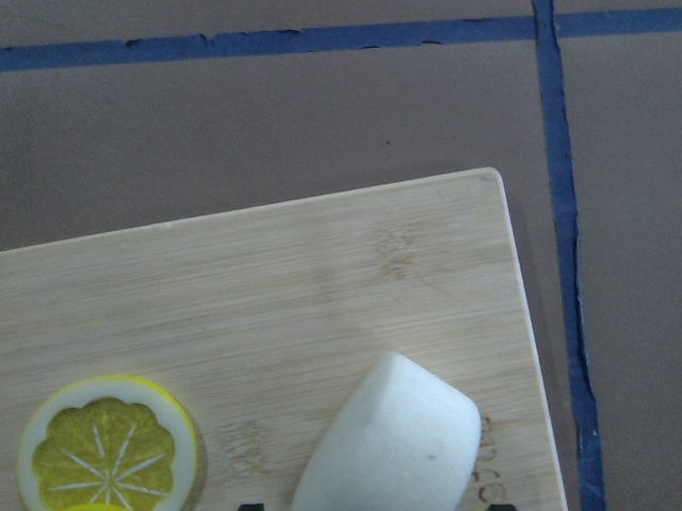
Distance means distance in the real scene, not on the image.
Pixel (160,197) lies at a distance from pixel (391,69) of about 4.0 in.
The real-world distance between pixel (601,342) and pixel (353,182) is approximately 4.4 in.
The photo places pixel (344,135) at a depth of 7.6 in.
Measured from the camera, pixel (601,342) is 7.4 in away.
Pixel (391,69) appears at a camera distance of 7.6 in.
The camera sees pixel (160,197) at a depth of 7.4 in.
The depth of pixel (449,327) is 6.8 in.
The depth at pixel (353,182) is 7.5 in.
